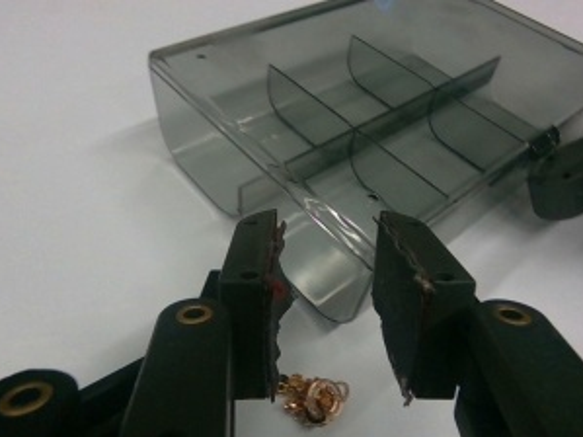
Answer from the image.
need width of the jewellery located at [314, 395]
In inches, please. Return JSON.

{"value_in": 0.7}

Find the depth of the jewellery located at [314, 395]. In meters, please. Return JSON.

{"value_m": 0.135}

